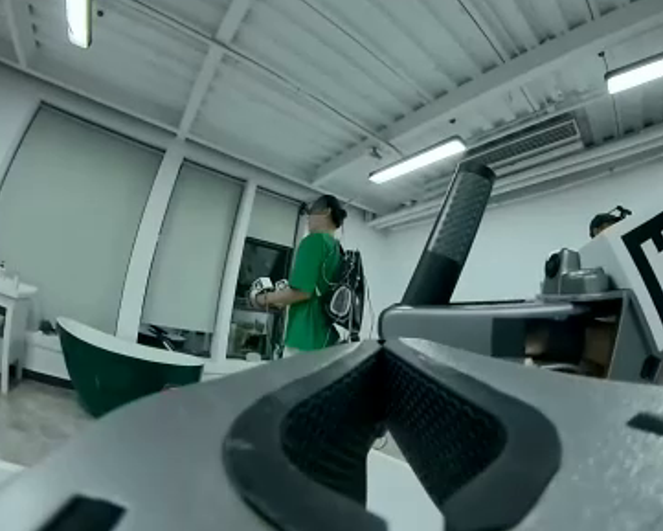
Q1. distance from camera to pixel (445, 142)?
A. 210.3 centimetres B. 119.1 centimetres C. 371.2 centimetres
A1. A

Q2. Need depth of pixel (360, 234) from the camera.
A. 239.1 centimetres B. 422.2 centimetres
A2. B

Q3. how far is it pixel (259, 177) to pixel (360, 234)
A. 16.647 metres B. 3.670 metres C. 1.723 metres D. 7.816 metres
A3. C

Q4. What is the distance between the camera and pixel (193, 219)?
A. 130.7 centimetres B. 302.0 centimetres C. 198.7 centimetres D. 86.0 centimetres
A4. B

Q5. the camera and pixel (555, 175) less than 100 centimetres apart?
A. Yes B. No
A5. B

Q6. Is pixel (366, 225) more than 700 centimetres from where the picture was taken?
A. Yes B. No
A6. B

